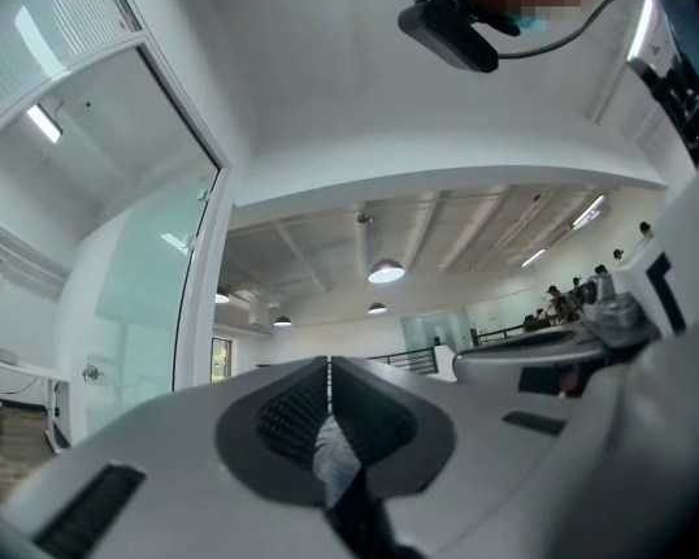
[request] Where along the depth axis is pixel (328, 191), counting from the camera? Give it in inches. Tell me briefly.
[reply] Relative to the camera, pixel (328, 191) sits at a depth of 43.8 in.
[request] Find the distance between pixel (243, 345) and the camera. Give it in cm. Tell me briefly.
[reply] From the viewpoint of this photo, pixel (243, 345) is 512.7 cm away.
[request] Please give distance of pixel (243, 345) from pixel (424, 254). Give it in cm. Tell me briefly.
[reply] Pixel (243, 345) and pixel (424, 254) sit about 575.6 cm from each other.
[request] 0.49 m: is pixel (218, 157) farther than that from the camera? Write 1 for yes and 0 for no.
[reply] 1
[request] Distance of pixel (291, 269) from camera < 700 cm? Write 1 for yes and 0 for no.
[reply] 1
